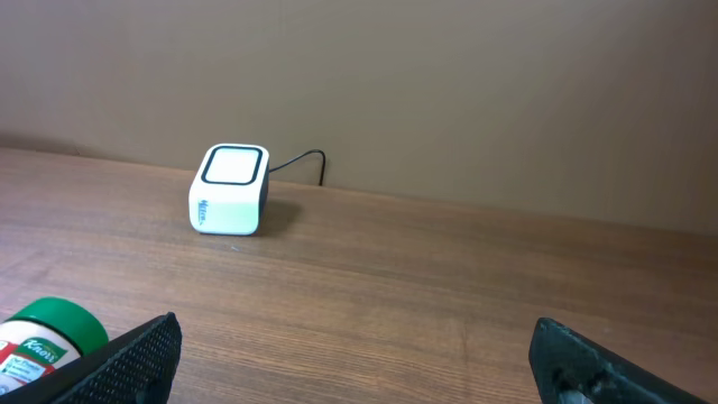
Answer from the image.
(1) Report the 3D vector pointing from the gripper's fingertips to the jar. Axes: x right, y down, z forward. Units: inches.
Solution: [-8.0, 2.1, 5.8]
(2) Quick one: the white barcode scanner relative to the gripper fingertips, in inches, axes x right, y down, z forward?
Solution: [-6.4, -2.2, 14.8]
